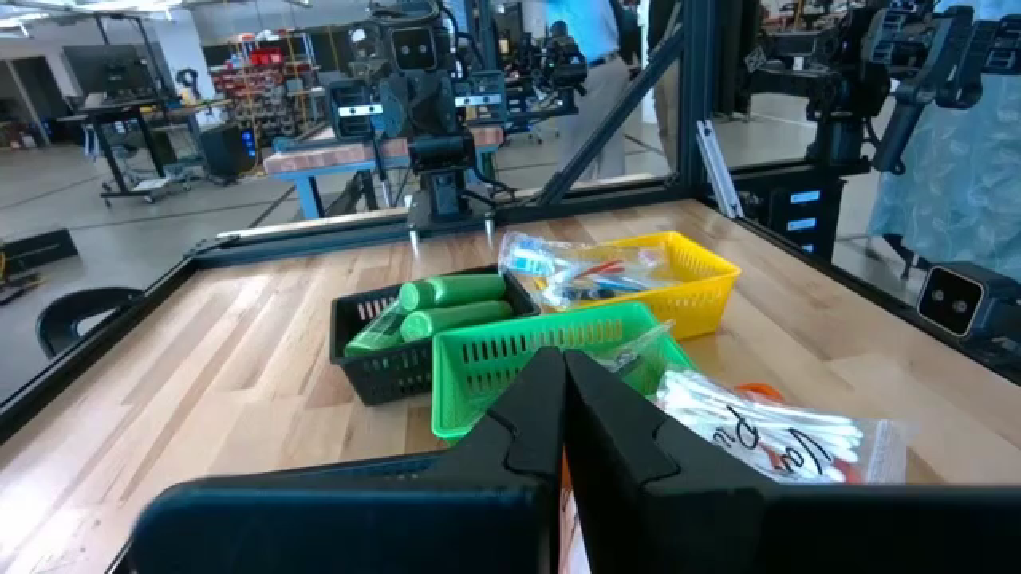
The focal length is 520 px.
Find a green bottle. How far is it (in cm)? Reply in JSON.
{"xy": [426, 321], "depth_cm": 37.5}
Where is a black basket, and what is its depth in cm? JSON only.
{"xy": [388, 373], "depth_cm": 37.9}
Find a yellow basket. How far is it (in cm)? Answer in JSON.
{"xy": [689, 302], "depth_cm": 40.5}
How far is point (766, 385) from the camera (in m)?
0.365
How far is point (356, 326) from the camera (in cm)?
45.1
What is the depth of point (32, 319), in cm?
292.1
